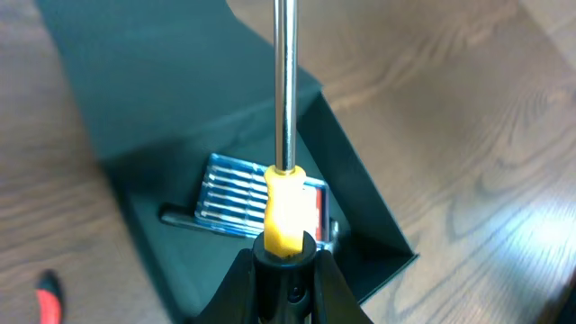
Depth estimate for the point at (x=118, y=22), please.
328mm
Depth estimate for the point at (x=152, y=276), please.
261mm
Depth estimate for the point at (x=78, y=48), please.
304mm
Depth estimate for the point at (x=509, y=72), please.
544mm
